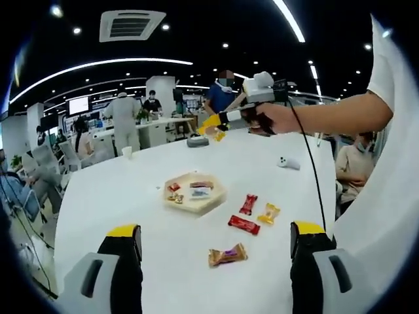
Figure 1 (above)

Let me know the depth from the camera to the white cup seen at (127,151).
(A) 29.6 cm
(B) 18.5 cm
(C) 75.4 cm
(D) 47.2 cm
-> (C)
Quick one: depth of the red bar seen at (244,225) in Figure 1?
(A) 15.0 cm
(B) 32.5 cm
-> (B)
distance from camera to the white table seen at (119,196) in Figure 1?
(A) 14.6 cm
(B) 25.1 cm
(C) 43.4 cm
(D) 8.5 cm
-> (C)
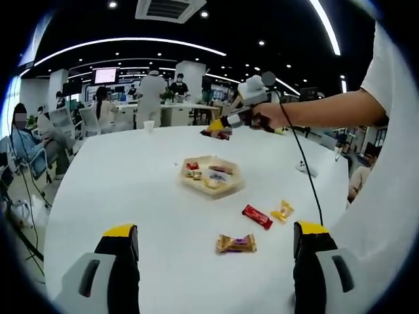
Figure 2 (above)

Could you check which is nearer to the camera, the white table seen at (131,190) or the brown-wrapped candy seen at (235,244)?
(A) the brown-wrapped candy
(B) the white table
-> (A)
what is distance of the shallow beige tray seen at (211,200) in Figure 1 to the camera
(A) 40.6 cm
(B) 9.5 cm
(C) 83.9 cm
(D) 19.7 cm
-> (A)
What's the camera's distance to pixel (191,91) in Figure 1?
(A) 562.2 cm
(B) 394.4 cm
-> (A)
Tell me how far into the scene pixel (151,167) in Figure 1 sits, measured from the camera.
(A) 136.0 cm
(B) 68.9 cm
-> (B)
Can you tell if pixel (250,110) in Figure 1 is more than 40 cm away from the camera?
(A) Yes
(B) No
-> (B)
